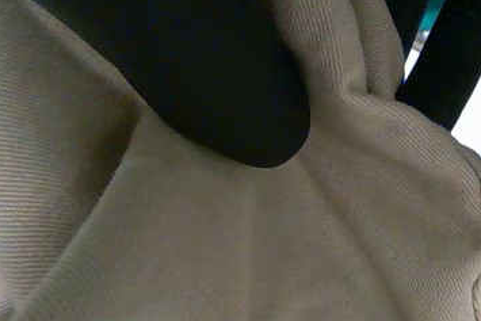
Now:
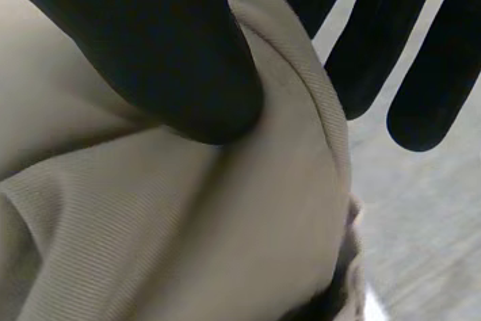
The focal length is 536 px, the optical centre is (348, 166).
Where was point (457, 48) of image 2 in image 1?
moved
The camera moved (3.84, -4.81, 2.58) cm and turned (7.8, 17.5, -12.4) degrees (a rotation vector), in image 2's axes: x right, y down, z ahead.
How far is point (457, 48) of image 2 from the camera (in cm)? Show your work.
In image 1: it moved, so can't triangulate
Estimated depth ≈ 12.8 cm
